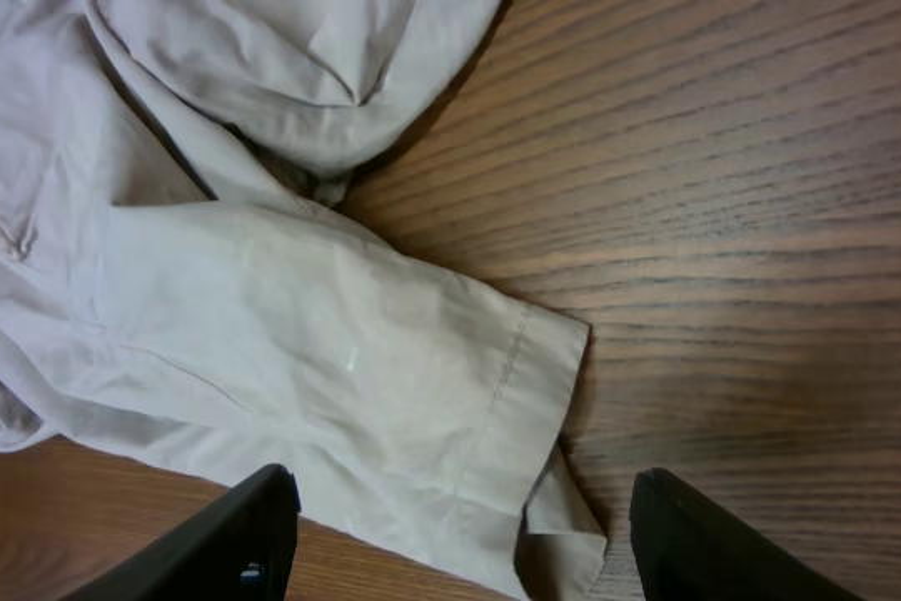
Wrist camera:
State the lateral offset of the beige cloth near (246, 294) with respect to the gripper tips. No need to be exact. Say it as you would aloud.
Nine centimetres left.
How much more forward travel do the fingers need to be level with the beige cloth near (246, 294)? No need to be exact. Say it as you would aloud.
Thirteen centimetres.
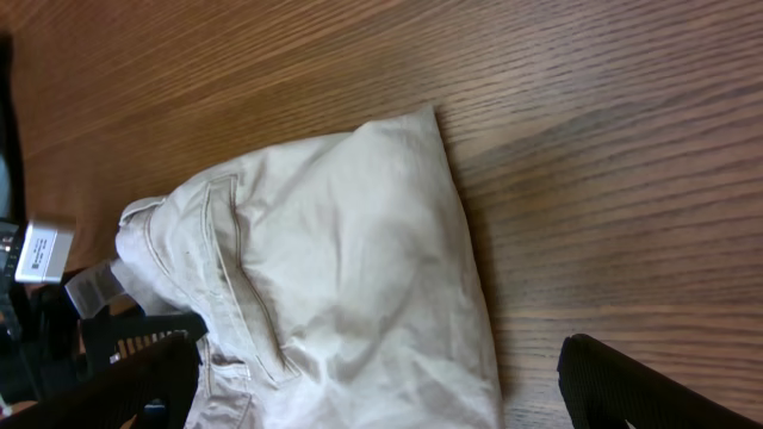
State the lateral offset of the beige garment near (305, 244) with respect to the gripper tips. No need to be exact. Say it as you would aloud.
Five centimetres left.
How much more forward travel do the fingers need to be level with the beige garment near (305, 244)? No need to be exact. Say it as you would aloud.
Seventeen centimetres.
